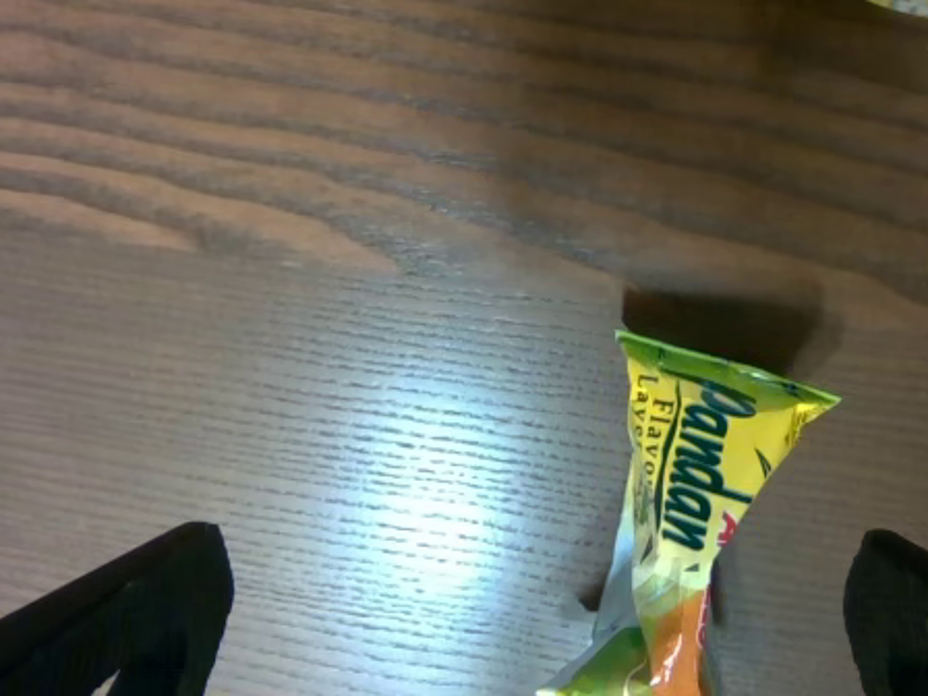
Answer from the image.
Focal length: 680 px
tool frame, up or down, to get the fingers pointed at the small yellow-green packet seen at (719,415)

Down.

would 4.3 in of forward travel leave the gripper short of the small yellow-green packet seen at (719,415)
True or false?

False.

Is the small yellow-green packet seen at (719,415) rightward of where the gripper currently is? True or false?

True.

